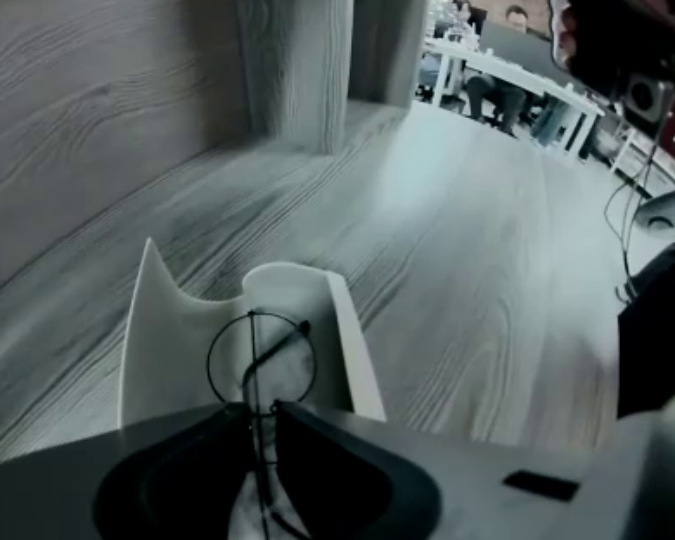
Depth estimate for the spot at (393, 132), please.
About 13.8 inches.

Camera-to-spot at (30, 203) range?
The depth is 4.6 inches.

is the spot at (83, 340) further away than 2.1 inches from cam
Yes.

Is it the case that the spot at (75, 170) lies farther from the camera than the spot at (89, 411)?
Yes.

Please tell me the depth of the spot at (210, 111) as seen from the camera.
9.6 inches, roughly.

